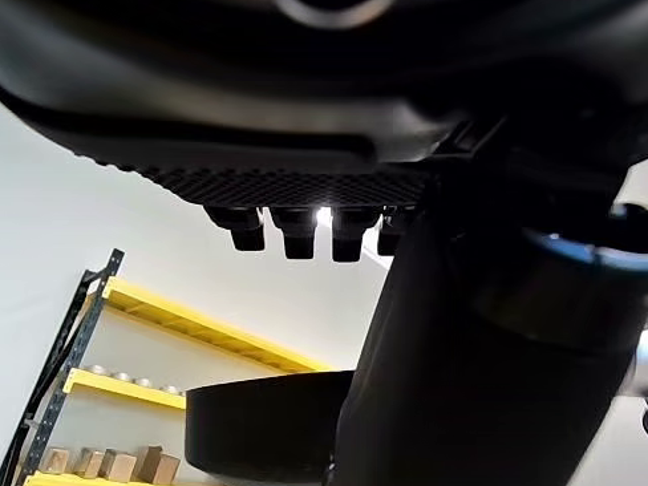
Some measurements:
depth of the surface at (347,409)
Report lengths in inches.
Roughly 3.7 inches from the viewpoint.
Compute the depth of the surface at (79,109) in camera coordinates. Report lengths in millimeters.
It's about 63 millimeters away.
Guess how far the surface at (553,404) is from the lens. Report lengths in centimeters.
Roughly 6.9 centimeters from the viewpoint.
